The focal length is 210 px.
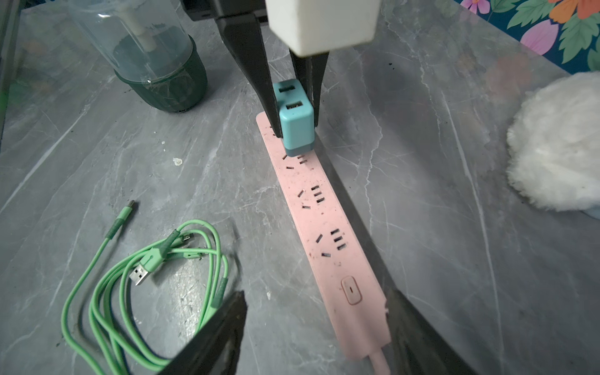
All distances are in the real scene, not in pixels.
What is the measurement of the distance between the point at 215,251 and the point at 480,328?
0.759ft

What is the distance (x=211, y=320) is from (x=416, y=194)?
211 millimetres

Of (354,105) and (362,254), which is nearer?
(362,254)

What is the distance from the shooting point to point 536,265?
0.189 meters

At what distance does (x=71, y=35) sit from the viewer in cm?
36.9

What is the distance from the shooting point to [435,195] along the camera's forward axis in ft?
0.727

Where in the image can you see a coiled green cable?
[146,260]

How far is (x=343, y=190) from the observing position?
0.743 feet

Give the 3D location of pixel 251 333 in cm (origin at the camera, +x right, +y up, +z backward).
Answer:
(-4.8, -11.6, -17.3)

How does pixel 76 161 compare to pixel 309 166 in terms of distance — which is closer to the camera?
pixel 309 166

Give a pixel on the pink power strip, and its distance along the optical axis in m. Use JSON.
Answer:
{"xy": [327, 227], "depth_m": 0.176}

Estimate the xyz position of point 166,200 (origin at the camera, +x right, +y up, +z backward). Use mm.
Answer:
(-155, -18, -228)

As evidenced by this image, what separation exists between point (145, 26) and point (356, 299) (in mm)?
294

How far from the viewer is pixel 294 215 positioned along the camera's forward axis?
0.183 meters

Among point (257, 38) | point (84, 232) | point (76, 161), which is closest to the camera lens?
point (257, 38)

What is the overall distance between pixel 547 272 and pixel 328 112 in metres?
0.262

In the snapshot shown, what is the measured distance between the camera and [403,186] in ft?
0.744

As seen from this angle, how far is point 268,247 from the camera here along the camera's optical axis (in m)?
0.203

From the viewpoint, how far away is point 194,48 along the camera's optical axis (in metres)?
0.250

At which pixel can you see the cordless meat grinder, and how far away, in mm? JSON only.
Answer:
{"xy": [152, 58], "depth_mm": 216}

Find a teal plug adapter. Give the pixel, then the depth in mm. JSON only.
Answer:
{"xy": [295, 126], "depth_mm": 156}
